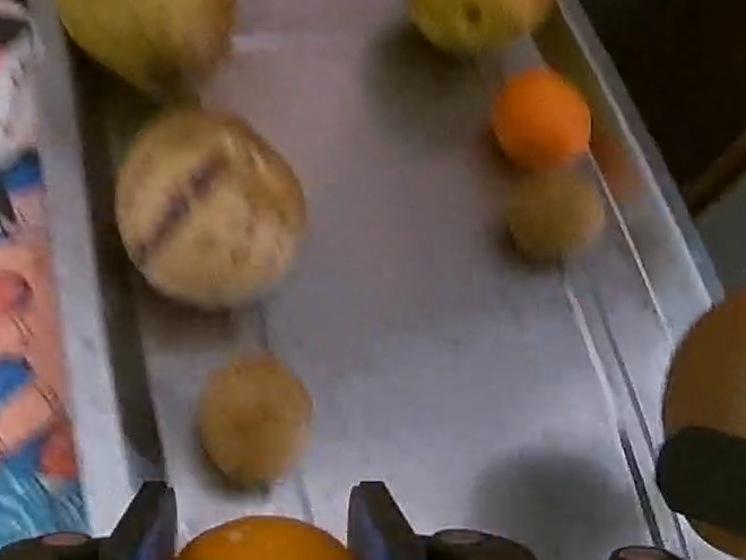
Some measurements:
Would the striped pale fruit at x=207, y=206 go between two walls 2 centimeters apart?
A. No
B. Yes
A.
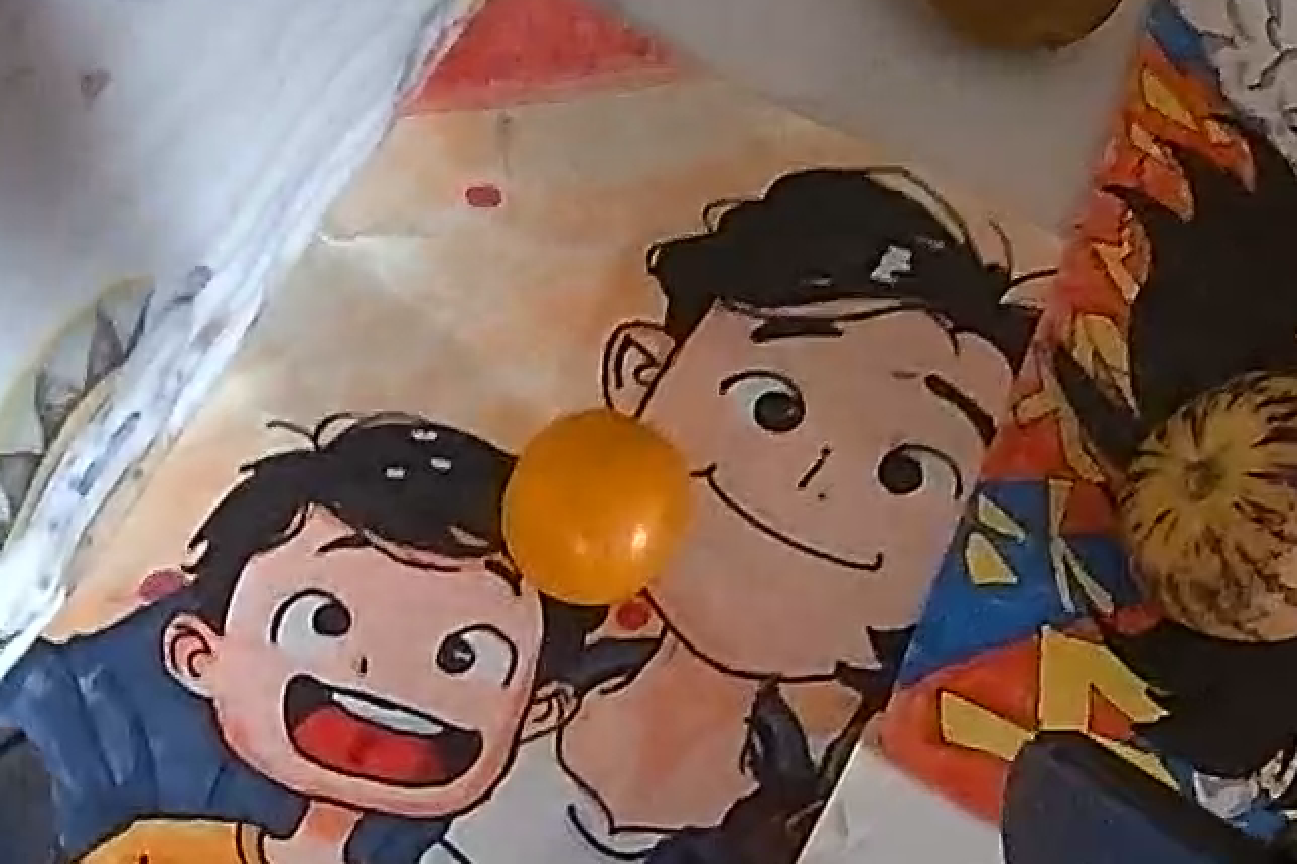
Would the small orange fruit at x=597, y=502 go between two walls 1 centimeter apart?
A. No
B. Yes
A.
